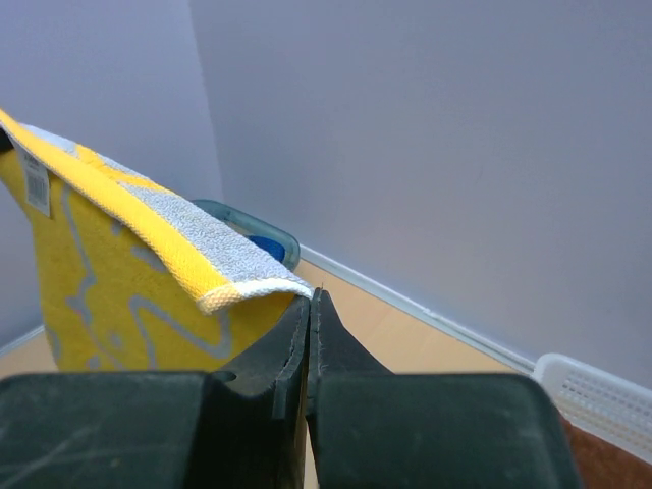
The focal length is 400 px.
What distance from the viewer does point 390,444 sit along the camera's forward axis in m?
0.030

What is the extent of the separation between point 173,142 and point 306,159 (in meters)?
0.328

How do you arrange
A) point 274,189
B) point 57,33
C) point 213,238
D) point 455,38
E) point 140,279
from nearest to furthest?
point 213,238 → point 140,279 → point 455,38 → point 57,33 → point 274,189

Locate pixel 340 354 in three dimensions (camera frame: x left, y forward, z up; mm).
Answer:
(-3, 87, -23)

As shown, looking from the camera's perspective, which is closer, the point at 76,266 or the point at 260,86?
the point at 76,266

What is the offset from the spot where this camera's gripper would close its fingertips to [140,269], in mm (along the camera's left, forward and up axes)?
(79, 31, 9)

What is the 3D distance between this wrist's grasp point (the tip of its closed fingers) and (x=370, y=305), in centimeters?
70.8

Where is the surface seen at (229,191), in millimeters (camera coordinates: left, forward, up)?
(261, 1072, 150)

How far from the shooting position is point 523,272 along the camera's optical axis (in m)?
0.666

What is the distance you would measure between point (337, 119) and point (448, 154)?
22.0cm

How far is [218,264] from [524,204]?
58.4cm

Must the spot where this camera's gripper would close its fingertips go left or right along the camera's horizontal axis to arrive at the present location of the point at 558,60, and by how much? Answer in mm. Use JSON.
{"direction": "right", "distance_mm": 291}

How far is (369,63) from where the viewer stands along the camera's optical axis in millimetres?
650

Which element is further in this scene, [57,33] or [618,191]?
[57,33]

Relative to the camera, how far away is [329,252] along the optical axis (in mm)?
942

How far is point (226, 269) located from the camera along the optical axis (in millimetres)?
133

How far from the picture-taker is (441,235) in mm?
730

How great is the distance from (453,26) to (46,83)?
2.191 feet

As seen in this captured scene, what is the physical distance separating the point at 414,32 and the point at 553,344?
56.5 cm

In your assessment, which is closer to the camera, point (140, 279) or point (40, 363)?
point (140, 279)

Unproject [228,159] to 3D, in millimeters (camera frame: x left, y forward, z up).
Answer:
(248, 1006, 220)

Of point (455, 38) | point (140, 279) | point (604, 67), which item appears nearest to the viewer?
point (140, 279)

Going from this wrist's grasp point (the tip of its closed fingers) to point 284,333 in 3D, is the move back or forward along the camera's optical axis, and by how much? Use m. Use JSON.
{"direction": "back", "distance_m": 0.049}

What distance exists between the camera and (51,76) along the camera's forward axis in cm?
68.3

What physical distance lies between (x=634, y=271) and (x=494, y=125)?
28.3cm

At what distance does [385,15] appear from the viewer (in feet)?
1.953

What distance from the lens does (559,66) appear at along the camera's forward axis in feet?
1.624
